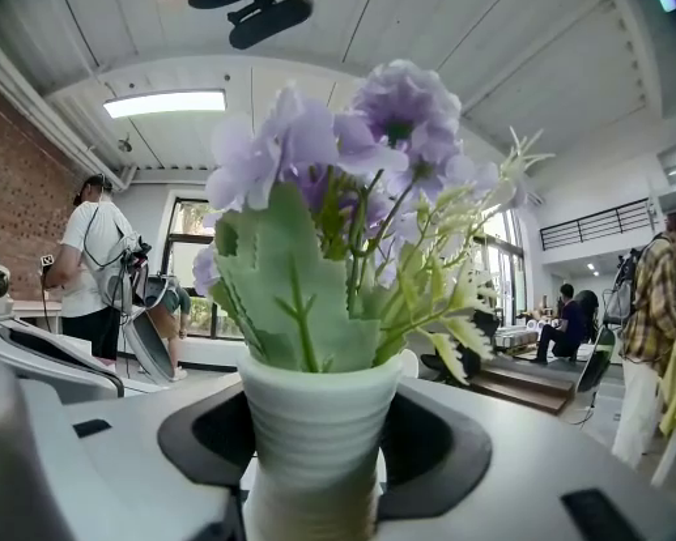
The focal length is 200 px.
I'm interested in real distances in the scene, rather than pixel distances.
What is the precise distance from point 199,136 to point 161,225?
4.610 ft

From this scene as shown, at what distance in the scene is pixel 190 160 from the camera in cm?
219.6

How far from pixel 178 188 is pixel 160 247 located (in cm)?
95.0

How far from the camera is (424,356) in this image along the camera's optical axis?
86.25 inches

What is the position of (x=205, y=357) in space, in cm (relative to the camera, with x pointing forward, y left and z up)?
(218.8, 177.0, -116.3)

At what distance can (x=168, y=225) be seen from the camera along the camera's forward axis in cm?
243.6

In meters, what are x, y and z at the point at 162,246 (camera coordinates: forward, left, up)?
(2.355, 2.635, 0.399)

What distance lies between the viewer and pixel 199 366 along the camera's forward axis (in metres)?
2.137

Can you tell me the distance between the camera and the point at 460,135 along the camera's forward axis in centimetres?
162.9

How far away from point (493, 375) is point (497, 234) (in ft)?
13.413

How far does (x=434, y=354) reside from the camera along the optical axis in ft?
7.544

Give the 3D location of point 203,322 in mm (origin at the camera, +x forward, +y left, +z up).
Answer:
(2509, 2001, -758)

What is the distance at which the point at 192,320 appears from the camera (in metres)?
2.461

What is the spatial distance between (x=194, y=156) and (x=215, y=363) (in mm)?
2896

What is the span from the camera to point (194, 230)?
2650 mm

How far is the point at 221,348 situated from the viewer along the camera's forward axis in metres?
2.274
